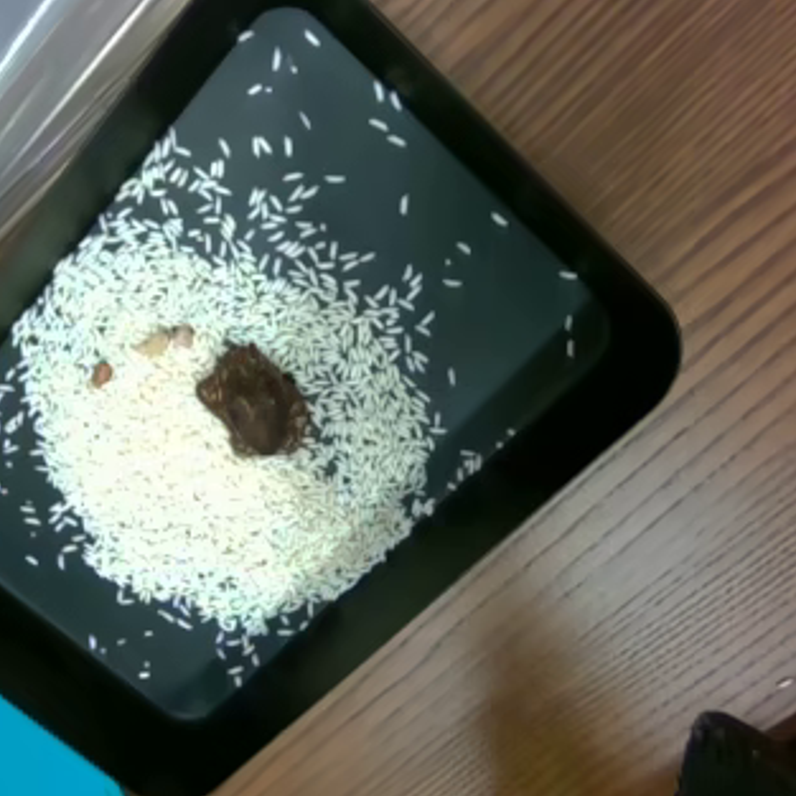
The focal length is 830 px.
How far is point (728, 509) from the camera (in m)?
0.317
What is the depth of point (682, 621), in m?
0.335
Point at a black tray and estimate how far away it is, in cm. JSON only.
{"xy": [555, 342], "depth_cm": 29.8}
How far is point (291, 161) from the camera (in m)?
0.283
